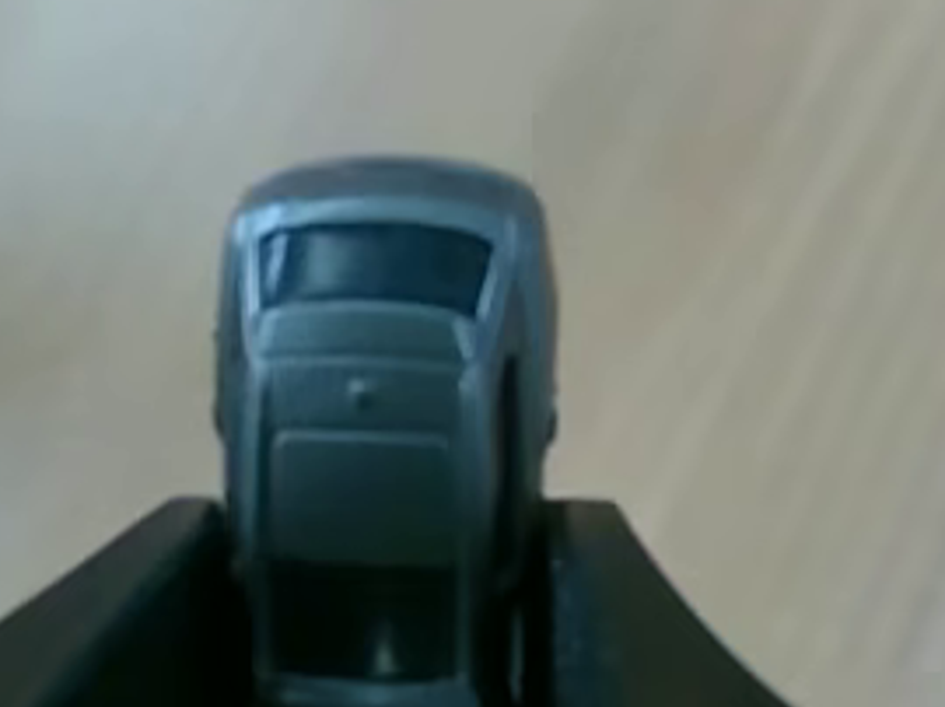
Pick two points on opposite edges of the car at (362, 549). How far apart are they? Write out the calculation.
Actual size ≈ 2.4 cm
Edge pixels: (232, 549), (533, 549)
Size in pixels = 533 - 232 = 301 px
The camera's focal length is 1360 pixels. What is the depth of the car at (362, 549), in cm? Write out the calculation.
Distance from the camera = focal length * actual size / size in pixels = 1360 * 2.4 / 301 = 10.8 cm
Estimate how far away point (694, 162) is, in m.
0.262
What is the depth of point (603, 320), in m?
0.259
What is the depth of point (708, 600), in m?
0.250
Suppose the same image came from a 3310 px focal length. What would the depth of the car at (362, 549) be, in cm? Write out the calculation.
Distance from the camera = focal length * actual size / size in pixels = 3310 * 2.4 / 301 = 26.4 cm
